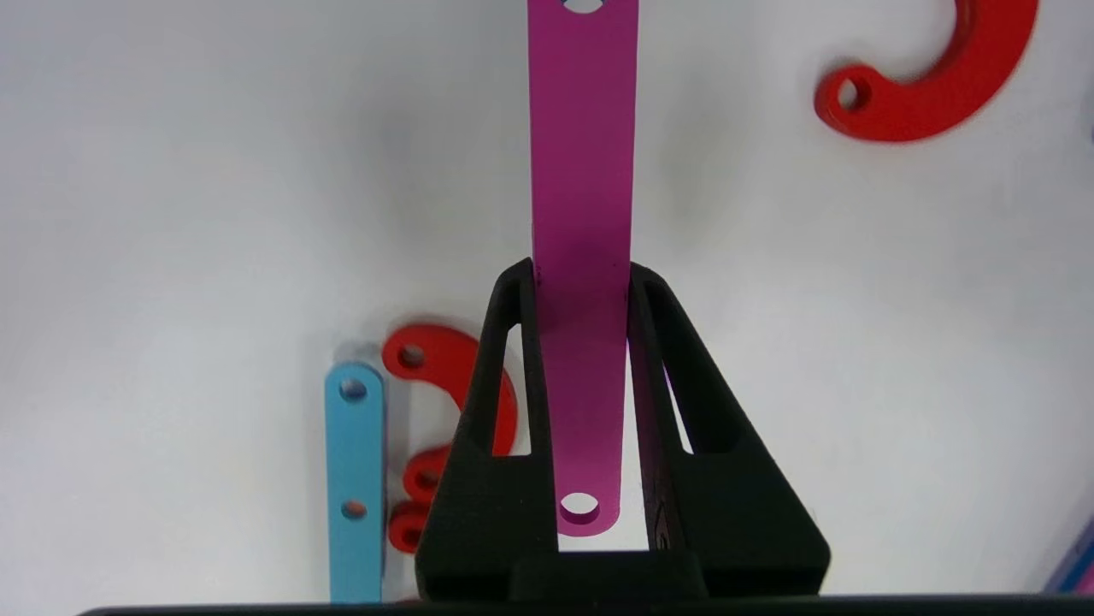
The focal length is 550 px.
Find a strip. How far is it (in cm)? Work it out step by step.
Position in the image: (582, 154)
Opposite edges: (533, 269), (629, 269)
Apparent span = 629 - 533 = 96 px
Physical span: about 2.1 cm
Distance = focal length * physical span / apparent span = 550 * 2.1 / 96 = 12.0 cm
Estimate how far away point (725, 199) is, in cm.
18.3
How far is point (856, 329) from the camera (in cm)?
19.8
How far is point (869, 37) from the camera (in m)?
0.168
